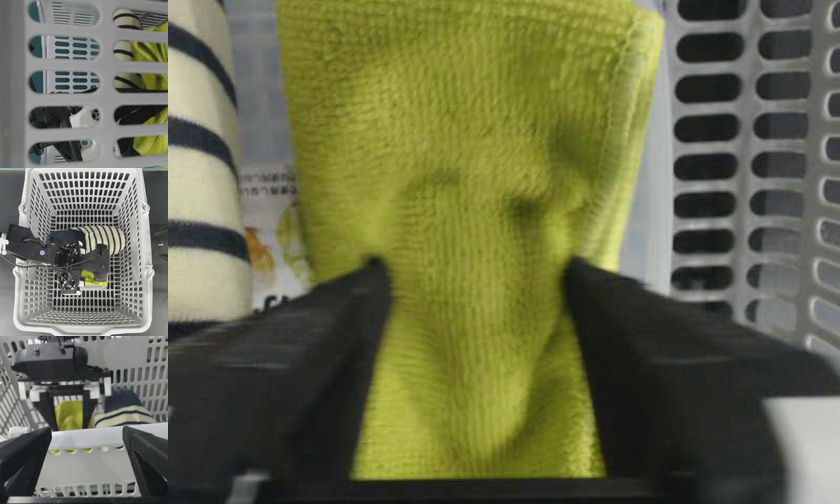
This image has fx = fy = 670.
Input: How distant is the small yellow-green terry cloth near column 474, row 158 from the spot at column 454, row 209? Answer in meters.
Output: 0.012 m
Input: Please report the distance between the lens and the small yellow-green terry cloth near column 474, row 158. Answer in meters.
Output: 0.134 m
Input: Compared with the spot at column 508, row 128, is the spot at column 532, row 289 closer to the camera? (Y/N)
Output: N
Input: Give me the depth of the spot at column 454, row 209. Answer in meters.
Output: 0.138 m
